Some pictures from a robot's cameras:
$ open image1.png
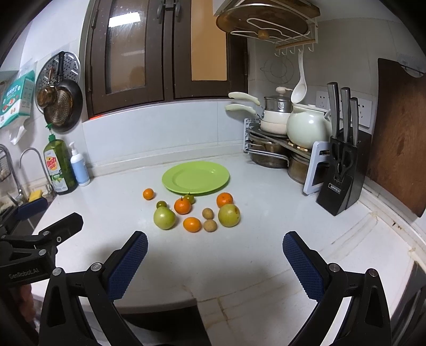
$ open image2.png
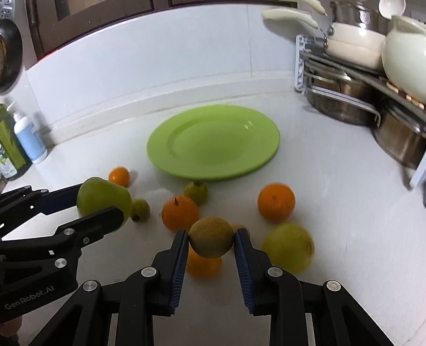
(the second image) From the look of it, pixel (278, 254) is 147 mm from the camera.
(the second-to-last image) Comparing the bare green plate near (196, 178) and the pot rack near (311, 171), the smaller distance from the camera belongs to the pot rack.
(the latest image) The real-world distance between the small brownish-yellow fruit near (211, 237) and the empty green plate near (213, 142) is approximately 235 mm.
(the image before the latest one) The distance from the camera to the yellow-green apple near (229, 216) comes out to 334 mm.
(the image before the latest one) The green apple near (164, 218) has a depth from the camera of 328 mm.
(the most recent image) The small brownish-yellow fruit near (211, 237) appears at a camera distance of 112 mm.
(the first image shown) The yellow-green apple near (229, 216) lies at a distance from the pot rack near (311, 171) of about 263 mm.
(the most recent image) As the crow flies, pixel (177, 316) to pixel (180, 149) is 248 mm.
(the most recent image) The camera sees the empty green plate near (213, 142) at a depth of 330 mm.
